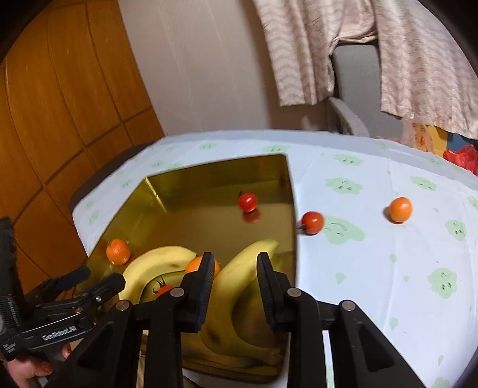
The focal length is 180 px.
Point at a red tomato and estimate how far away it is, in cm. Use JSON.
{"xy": [312, 222], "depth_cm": 20.4}
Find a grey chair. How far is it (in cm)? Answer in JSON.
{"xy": [352, 89], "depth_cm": 64.0}
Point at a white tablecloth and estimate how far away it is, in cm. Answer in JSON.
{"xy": [373, 269], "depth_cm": 15.4}
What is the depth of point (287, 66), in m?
0.749
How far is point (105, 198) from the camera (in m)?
0.472
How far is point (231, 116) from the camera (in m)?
1.281
